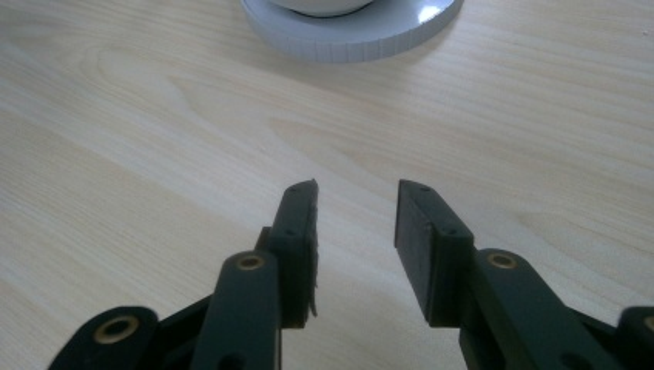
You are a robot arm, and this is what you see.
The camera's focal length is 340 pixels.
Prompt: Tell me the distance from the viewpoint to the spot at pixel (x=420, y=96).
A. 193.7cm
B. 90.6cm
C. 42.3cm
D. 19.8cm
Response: D

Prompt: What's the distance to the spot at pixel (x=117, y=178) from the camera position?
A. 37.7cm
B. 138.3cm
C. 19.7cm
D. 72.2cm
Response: C

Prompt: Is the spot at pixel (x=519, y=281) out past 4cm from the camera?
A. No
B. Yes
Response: B

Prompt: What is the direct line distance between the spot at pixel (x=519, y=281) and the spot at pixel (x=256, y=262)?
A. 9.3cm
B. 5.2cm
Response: B

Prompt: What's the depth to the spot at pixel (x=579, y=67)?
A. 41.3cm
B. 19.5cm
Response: B

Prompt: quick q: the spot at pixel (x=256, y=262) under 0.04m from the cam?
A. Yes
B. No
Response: B

